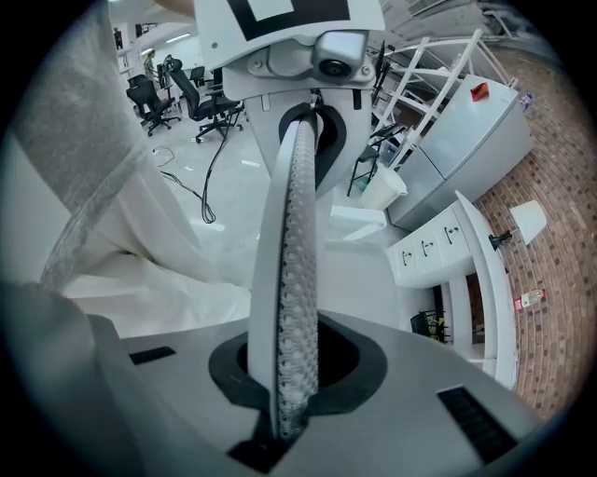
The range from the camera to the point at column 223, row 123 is 1354 millimetres.
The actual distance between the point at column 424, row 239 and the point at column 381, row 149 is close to 1206 millimetres.
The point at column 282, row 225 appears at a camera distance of 65 millimetres.
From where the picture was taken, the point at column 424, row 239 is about 752 millimetres away.
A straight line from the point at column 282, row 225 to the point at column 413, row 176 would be 1480 millimetres long.
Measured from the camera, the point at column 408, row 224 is 1185 millimetres away.
